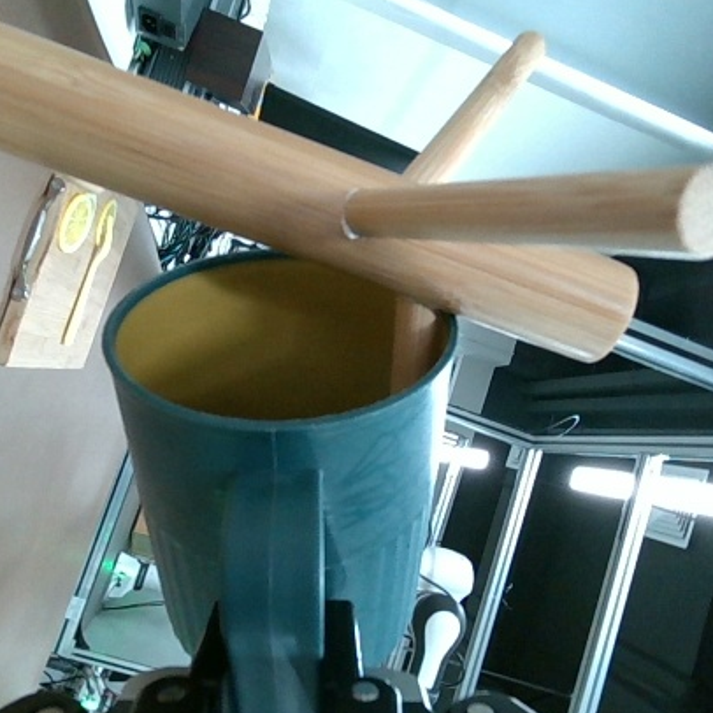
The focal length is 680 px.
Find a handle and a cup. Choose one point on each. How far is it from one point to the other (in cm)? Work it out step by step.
Handle: at (274, 508), depth ~ 11.4 cm
Cup: at (281, 464), depth ~ 12.0 cm
Difference in the image plane ~ 0.7 cm
Depth difference = 12.0 - 11.4 = 0.6 cm
Distance = sqrt(difference in the image plane**2 + depth difference**2) = sqrt(0.7**2 + 0.6**2) = 0.9 cm
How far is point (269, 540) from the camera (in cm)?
11.0
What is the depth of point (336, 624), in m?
0.15
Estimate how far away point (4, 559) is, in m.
0.94
